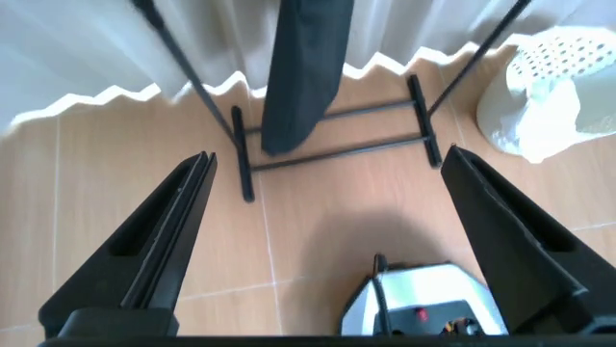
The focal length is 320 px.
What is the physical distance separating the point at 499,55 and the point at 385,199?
30.18 inches

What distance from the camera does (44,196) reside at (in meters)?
1.258

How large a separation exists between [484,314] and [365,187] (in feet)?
1.803

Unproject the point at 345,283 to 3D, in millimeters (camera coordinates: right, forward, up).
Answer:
(146, 1152, -401)

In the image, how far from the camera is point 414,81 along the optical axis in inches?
49.56

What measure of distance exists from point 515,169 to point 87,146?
5.644 ft

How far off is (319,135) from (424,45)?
52.6 cm

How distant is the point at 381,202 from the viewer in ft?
3.902

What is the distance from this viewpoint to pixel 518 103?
3.115ft

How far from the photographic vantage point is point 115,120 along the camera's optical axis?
1.315 metres

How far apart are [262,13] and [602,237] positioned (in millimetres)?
1427

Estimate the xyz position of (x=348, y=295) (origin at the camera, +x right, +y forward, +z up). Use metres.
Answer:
(0.159, 1.136, -0.438)

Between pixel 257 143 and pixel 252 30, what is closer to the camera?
pixel 252 30

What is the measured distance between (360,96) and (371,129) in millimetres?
146

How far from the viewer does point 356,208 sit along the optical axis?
1.196 meters

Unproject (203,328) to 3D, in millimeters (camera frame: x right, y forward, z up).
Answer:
(-368, 1132, -556)

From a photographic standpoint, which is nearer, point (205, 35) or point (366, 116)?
point (205, 35)

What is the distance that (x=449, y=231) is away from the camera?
3.824ft

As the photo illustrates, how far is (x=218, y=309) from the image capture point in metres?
1.148

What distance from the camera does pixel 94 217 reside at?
122.9cm
